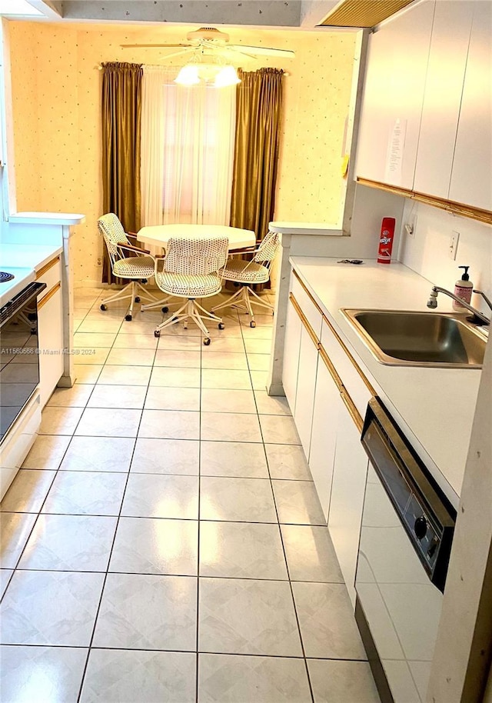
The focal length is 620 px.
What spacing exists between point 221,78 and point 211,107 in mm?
1296

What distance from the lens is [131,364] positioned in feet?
14.0

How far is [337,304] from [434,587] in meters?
1.47

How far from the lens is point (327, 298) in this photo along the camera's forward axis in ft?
8.82

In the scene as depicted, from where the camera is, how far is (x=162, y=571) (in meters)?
2.24

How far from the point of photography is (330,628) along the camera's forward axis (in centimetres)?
202

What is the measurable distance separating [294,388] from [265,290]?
314 centimetres

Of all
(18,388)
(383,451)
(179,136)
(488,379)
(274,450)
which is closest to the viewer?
(488,379)

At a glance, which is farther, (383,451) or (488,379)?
(383,451)

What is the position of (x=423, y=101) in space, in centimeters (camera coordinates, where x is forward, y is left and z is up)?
(237, -68, 95)

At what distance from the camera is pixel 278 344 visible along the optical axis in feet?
12.4

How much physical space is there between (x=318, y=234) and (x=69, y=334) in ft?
5.26

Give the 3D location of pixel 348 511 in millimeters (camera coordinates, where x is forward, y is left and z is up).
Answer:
(2072, -342, -535)

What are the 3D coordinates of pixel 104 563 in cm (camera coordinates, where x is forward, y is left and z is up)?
(226, 52, -77)

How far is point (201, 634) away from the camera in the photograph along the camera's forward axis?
6.42ft

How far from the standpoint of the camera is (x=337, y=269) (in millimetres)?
3291

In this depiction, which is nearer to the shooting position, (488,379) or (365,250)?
(488,379)

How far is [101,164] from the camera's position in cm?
597

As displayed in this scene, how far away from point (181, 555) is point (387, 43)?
2423 millimetres

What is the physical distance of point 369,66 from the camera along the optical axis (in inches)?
124

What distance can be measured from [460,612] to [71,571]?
1668mm

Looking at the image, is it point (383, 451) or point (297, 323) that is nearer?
point (383, 451)

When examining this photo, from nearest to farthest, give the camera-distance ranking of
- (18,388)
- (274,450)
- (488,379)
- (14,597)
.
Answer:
1. (488,379)
2. (14,597)
3. (18,388)
4. (274,450)
